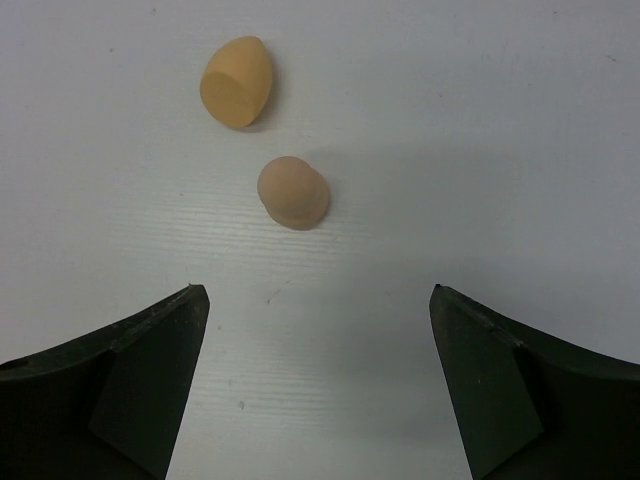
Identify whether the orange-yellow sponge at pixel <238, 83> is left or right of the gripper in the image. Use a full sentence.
With respect to the fingers, the orange-yellow sponge at pixel <238, 83> is located on the left.
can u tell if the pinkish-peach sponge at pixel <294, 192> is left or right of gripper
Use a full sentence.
The side of the gripper that the pinkish-peach sponge at pixel <294, 192> is on is the left.
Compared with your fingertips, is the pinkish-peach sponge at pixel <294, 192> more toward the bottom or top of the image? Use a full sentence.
The pinkish-peach sponge at pixel <294, 192> is closer to the top edge than the fingertips.
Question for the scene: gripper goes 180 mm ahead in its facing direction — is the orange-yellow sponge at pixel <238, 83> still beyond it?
nope
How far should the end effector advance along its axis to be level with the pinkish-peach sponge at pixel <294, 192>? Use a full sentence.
The axial distance from the jaws to the pinkish-peach sponge at pixel <294, 192> is 71 mm.
